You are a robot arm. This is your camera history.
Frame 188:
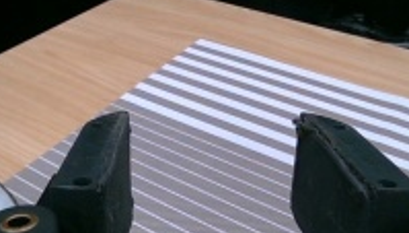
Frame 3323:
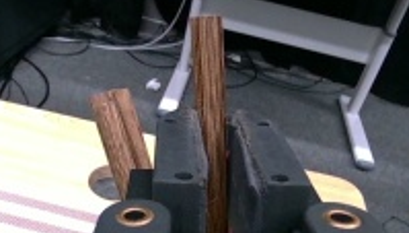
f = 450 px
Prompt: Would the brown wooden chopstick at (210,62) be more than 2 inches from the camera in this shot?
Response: yes

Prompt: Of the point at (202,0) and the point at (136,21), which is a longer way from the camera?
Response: the point at (136,21)

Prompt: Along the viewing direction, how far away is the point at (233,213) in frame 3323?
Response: 3.8 inches

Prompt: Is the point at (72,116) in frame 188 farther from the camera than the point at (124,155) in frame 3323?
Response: yes

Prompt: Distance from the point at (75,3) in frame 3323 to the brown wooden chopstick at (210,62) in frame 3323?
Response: 82.7 inches

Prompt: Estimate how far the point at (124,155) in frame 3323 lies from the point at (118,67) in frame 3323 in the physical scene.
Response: 70.2 inches

